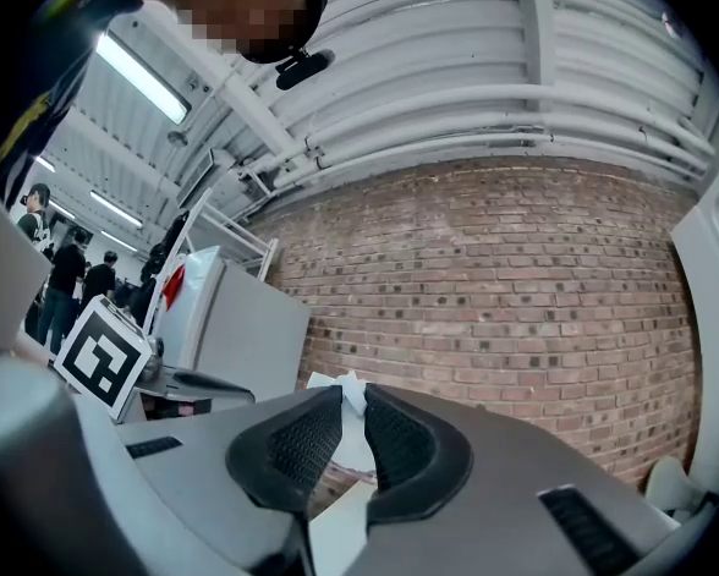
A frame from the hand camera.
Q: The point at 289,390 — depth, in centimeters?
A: ~76.4 centimeters
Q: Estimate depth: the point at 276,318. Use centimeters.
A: ~72.3 centimeters
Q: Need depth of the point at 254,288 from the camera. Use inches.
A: ~24.7 inches
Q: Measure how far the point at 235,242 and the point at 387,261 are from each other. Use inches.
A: ~39.6 inches
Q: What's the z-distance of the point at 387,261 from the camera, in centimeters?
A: ~92.9 centimeters
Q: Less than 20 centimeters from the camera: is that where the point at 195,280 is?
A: no
